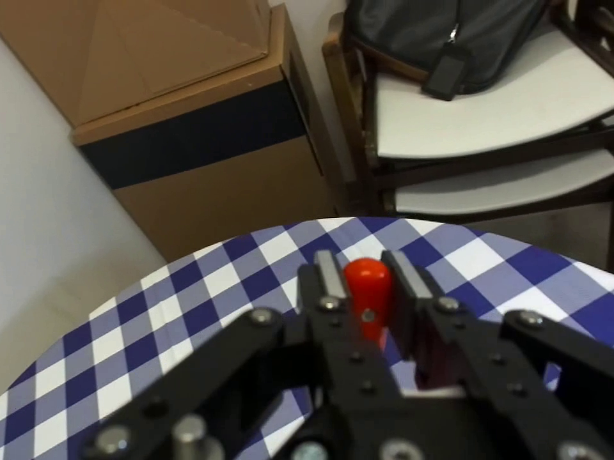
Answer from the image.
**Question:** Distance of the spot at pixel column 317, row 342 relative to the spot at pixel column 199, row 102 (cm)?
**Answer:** 109.3 cm.

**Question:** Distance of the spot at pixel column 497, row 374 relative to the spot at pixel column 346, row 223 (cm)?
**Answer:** 55.4 cm.

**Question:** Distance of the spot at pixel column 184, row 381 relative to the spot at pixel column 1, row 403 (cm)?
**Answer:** 69.9 cm.

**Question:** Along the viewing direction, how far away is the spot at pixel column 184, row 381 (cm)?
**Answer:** 9.3 cm.

